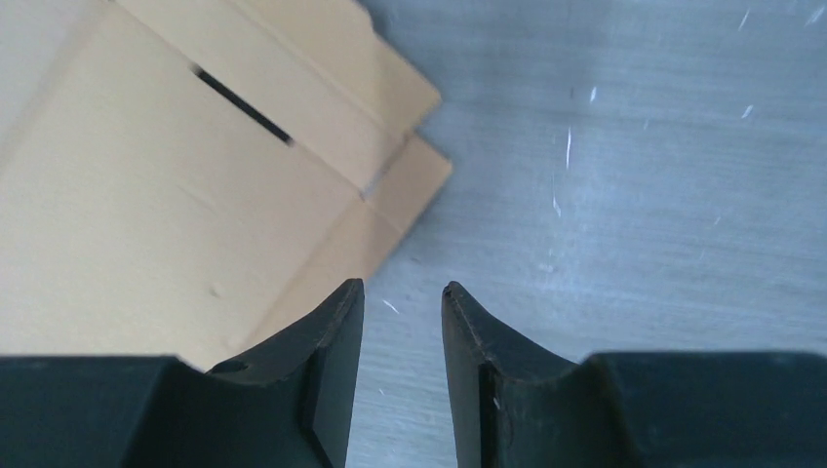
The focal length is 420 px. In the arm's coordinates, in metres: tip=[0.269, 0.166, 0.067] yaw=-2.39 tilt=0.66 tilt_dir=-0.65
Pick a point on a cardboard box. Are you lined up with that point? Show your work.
Cardboard box: pixel (190, 224)
Going straight down, the gripper lands at: (417, 249)
Error right in the image ≈ -0.116 m
Error up in the image ≈ 0.010 m
Image right, in the arm's axes = (cos(yaw), sin(yaw)) = (cos(-2.39), sin(-2.39)) = (-0.731, -0.683)
Image up, in the arm's axes = (-sin(yaw), cos(yaw)) = (0.683, -0.731)
Move = error right * image right + error up * image up = -0.116 * (-0.731, -0.683) + 0.010 * (0.683, -0.731) = (0.092, 0.072) m
Goal = tip + move = (0.269, 0.166) + (0.092, 0.072) = (0.361, 0.238) m
Distance to move = sqrt(0.092^2 + 0.072^2) = 0.117 m
Lined up (within 0.02 m)? 0.117 >= 0.02, so no
